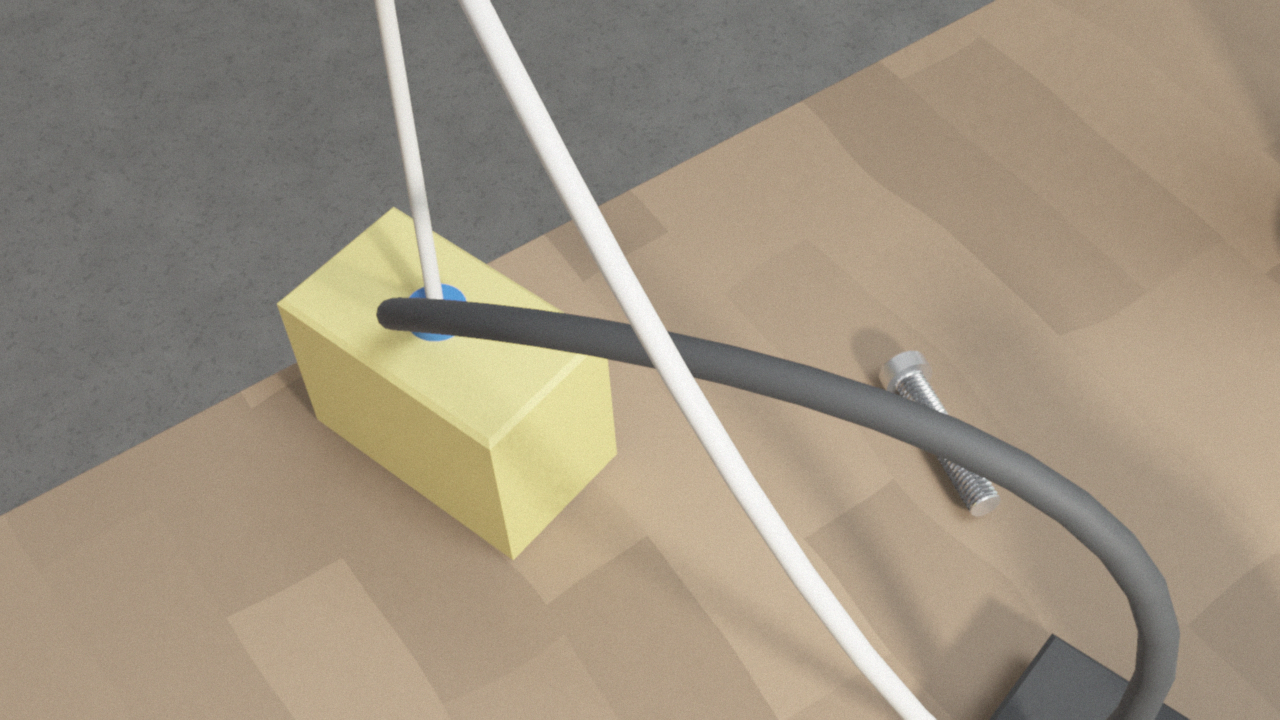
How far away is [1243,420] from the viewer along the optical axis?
57.8 centimetres

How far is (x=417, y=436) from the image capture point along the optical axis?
0.535 m

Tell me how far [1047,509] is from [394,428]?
10.08 inches

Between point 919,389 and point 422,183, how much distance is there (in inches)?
7.81

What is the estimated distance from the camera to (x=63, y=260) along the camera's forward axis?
6.080ft

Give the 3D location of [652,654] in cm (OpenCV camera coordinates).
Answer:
(0.4, 9.9, 53.1)

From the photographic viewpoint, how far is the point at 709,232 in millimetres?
647

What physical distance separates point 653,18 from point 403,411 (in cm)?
161.4

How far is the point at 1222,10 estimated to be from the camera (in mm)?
716

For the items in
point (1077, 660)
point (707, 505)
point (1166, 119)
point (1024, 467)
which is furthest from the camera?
point (1166, 119)

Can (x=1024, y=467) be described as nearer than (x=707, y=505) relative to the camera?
Yes

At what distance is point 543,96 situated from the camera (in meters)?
1.989

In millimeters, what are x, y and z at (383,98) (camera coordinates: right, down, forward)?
(-325, -331, 2000)

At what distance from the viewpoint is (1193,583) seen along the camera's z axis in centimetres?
53.8

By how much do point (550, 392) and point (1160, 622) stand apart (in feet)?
0.691

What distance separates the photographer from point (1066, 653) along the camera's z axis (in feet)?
1.630

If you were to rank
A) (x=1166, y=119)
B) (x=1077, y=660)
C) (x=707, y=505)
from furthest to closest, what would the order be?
(x=1166, y=119), (x=707, y=505), (x=1077, y=660)

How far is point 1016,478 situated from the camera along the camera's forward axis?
35.9 centimetres

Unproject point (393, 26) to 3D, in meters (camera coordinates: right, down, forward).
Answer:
(-0.072, -0.097, 0.458)

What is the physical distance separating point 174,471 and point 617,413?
16.6 cm

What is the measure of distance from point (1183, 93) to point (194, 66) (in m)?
1.615

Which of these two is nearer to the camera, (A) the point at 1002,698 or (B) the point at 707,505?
(A) the point at 1002,698
